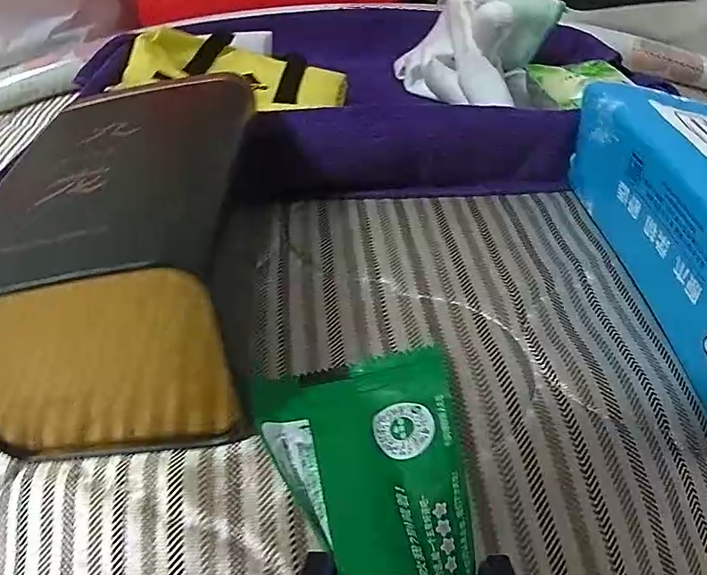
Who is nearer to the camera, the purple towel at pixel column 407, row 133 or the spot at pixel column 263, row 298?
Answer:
The spot at pixel column 263, row 298 is closer to the camera.
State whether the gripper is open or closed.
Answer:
The gripper appears to be open, with its two tips apart at the bottom edge of the photo.
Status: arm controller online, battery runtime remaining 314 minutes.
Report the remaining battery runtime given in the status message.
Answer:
The remaining battery runtime is 314 minutes.
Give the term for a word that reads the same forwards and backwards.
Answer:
A palindrome
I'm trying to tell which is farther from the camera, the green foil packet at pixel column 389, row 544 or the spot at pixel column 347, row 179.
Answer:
The spot at pixel column 347, row 179 is more distant.
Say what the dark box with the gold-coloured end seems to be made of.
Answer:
Metal, probably tin
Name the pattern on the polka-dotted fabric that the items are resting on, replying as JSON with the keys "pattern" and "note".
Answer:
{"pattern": "stripes", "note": "The fabric is striped, not polka-dotted."}
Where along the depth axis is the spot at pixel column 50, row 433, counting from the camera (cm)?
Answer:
It's about 13.3 cm away.
